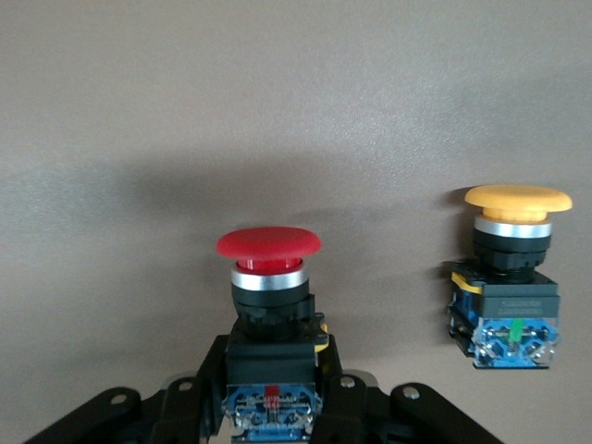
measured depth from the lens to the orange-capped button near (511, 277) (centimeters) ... 14.8
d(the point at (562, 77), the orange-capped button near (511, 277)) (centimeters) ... 9.2
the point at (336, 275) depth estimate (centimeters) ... 17.3
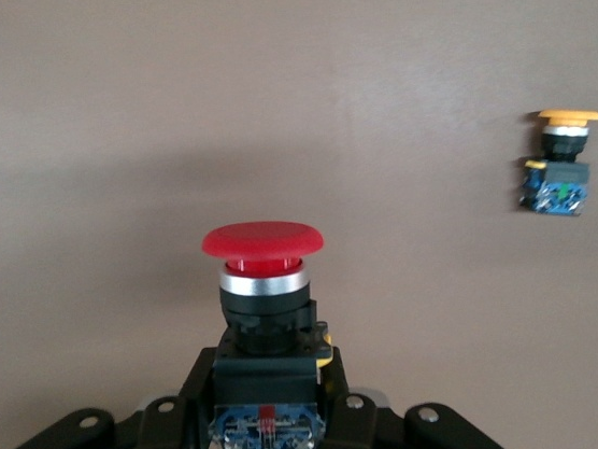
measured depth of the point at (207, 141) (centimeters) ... 32.8
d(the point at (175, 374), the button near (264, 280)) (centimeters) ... 29.1
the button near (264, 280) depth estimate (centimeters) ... 12.5
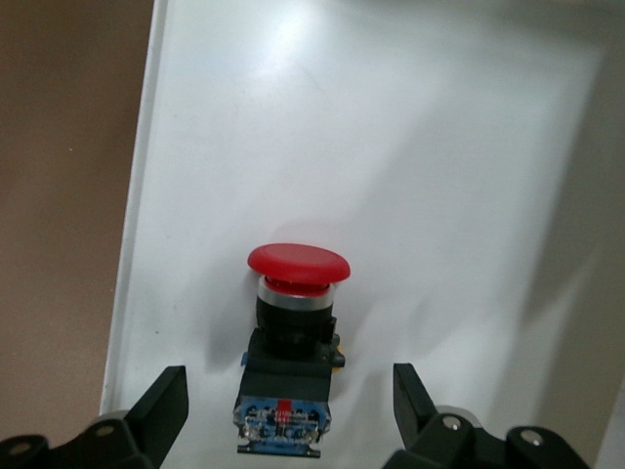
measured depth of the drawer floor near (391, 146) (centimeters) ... 15.9
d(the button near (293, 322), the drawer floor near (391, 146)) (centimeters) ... 8.3
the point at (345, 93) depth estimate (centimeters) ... 15.4
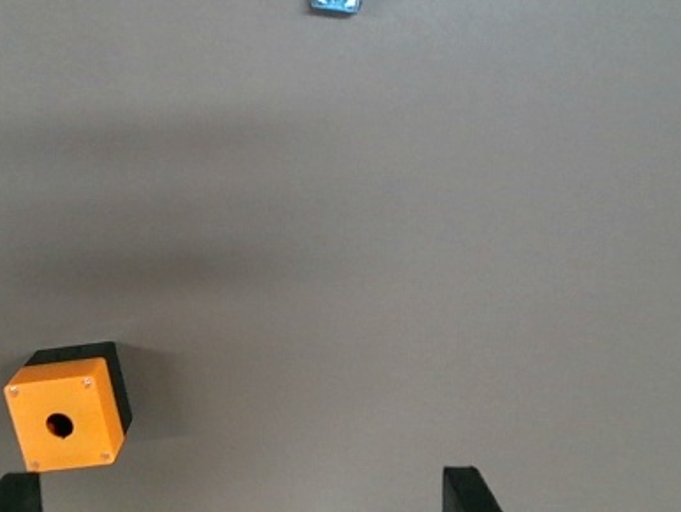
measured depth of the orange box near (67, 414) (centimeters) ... 51.4
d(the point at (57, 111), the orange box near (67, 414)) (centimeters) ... 23.3
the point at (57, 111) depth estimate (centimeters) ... 50.3
